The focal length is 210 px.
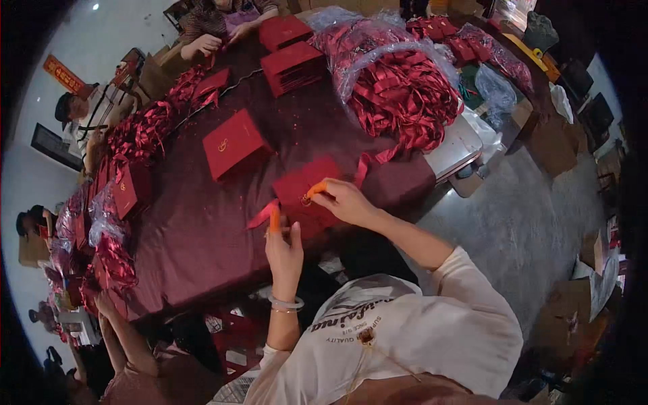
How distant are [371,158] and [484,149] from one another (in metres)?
0.580

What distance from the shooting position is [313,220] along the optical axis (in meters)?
0.410

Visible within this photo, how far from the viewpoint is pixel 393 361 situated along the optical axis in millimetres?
175

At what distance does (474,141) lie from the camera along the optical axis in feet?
1.335

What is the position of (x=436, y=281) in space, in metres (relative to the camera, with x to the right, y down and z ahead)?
(0.232, 0.147, 0.337)

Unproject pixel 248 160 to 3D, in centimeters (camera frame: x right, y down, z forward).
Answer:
(-16.9, -11.1, 47.7)

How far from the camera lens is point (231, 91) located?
565mm

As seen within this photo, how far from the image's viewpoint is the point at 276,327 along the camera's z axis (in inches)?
13.26

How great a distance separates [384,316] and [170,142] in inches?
30.14

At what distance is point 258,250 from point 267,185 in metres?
0.143

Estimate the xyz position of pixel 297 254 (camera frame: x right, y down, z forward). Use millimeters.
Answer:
(-35, 81, 345)

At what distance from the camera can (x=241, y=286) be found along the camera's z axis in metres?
1.327

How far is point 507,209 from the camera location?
1.040 meters

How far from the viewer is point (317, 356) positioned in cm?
22.9

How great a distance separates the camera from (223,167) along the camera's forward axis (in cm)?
43.3
